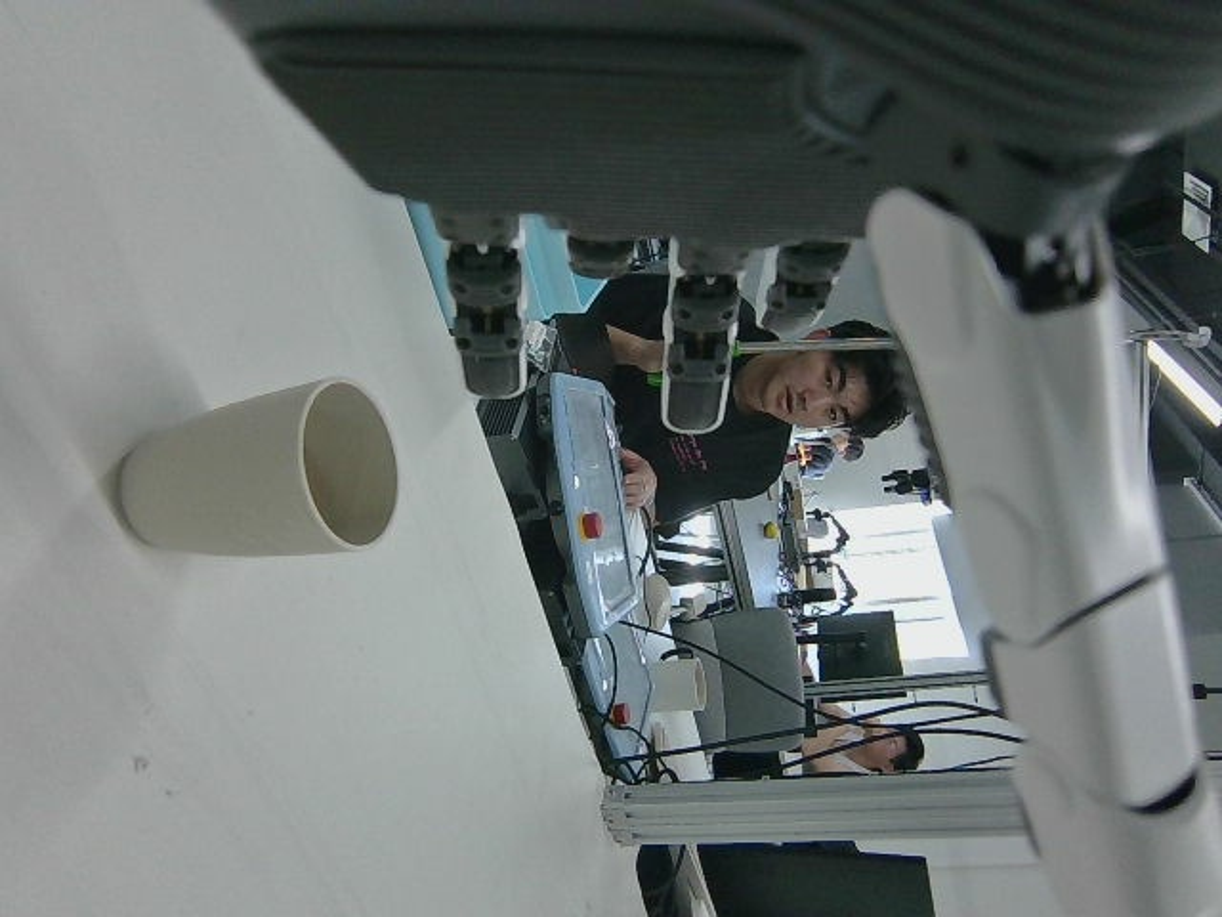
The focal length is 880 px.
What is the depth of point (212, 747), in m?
0.432
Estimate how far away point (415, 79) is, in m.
0.076
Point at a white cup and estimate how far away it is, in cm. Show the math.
Location: (281, 472)
Edge pixels: (238, 402), (276, 554)
Apparent size = sqrt((276 - 238)^2 + (554 - 402)^2) = 157 px
Real size: about 6.8 cm
Distance = focal length * real size / apparent size = 880 * 6.8 / 157 = 38.1 cm
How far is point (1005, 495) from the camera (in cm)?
8.0
